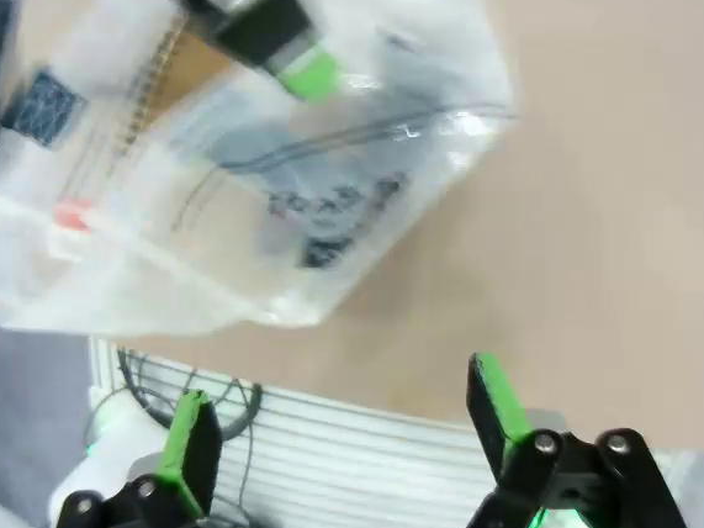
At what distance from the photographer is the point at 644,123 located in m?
0.352

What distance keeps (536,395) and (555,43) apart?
0.354m

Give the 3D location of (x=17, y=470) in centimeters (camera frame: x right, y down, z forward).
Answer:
(-174.8, 104.3, 166.4)

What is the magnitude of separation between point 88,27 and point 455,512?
2.911 ft

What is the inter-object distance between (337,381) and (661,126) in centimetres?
42.7

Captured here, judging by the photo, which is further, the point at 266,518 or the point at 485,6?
the point at 266,518

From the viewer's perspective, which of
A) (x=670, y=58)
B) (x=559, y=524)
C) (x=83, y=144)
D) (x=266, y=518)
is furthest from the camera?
(x=266, y=518)

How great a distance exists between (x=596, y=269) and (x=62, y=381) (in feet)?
5.980

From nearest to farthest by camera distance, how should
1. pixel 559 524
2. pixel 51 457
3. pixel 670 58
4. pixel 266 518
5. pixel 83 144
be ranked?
pixel 670 58
pixel 83 144
pixel 559 524
pixel 266 518
pixel 51 457

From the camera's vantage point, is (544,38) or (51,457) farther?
(51,457)

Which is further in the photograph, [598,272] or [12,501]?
[12,501]

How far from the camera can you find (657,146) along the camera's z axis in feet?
1.158

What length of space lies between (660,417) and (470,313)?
27.1cm

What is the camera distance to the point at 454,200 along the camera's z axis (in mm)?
403

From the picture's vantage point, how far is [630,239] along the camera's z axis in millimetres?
377

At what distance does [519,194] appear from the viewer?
389 millimetres

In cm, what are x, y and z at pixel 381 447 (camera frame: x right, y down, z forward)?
(4.2, 26.9, 61.8)

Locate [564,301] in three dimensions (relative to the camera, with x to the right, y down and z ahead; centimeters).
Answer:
(20.6, 3.6, 40.0)

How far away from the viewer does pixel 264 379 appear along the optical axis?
1.575 ft

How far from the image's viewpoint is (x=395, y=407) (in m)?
0.457

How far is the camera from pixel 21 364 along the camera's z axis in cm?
151.5

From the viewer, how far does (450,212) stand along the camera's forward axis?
407 mm

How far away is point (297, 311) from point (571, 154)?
1.011ft
